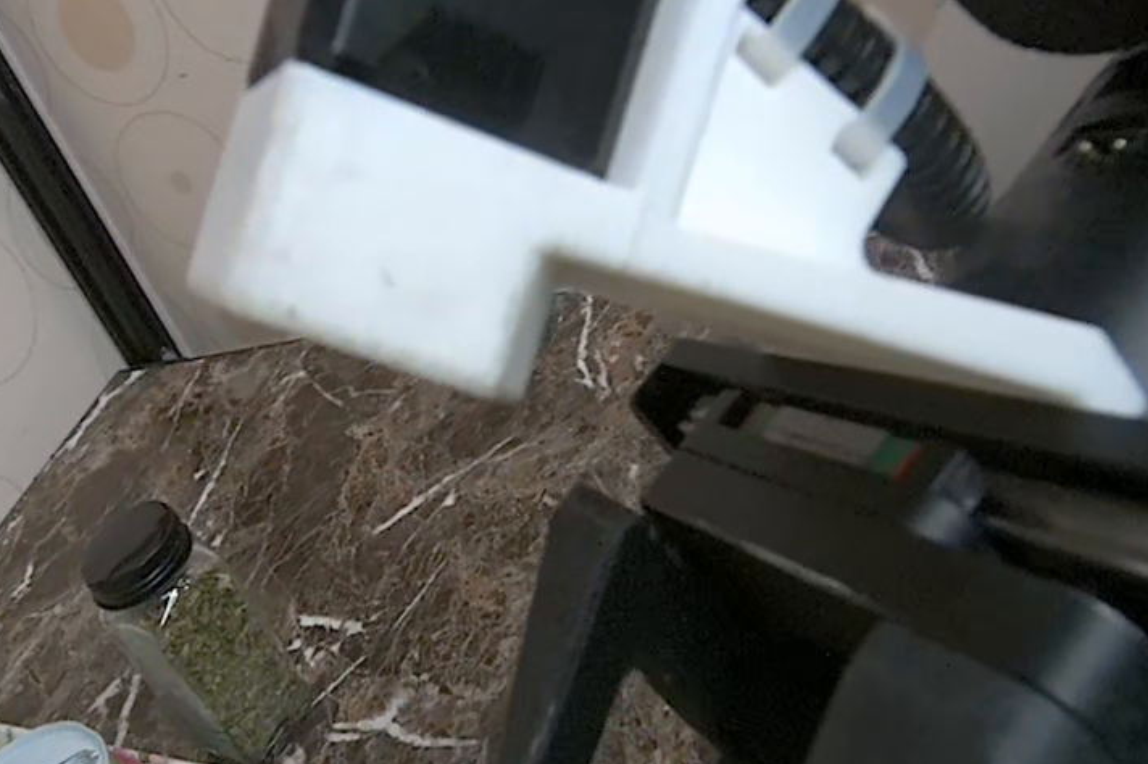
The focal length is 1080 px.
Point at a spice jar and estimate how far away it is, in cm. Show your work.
Position in the image: (202, 635)
Opposite edges: (92, 536), (289, 718)
Apparent size = √((289 - 92)² + (718 - 536)²) = 268 px
Real size ≈ 10.9 cm
Distance from the camera = focal length · real size / apparent size = 1080 · 10.9 / 268 = 43.9 cm
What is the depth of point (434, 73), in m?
0.09
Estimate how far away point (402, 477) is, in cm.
55.9
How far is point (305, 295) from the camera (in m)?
0.09
